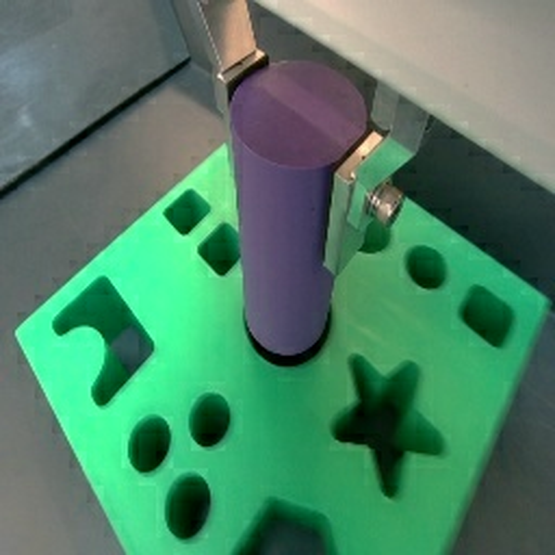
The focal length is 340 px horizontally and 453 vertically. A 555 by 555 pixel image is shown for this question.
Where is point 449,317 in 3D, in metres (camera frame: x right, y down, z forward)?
(0.103, 0.017, 0.194)

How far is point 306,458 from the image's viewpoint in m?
0.16

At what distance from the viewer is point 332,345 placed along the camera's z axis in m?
0.19

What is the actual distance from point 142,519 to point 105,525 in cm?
6.5

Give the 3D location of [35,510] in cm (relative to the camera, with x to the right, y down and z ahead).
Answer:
(-14.1, 10.5, 20.1)

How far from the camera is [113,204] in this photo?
12.44 inches

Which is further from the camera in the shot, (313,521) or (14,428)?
(14,428)

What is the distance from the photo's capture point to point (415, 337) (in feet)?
0.62

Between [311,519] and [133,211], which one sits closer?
[311,519]

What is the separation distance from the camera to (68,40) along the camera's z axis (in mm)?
349

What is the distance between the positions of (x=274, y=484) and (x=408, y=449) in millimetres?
85

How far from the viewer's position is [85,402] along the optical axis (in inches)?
7.01

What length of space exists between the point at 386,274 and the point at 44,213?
305 millimetres

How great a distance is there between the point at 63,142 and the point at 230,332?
0.29 metres

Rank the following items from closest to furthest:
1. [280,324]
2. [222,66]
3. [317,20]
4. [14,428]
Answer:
[317,20], [222,66], [280,324], [14,428]

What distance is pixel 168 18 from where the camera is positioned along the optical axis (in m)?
0.41

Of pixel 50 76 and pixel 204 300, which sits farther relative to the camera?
pixel 50 76

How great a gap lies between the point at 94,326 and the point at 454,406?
0.22 metres

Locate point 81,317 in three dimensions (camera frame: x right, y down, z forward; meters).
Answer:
(-0.124, 0.020, 0.219)

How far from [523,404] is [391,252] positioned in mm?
117

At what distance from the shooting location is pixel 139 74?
39.6cm

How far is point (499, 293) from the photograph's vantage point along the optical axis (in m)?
0.20

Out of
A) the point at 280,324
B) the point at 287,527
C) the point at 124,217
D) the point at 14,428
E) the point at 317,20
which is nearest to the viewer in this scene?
the point at 317,20
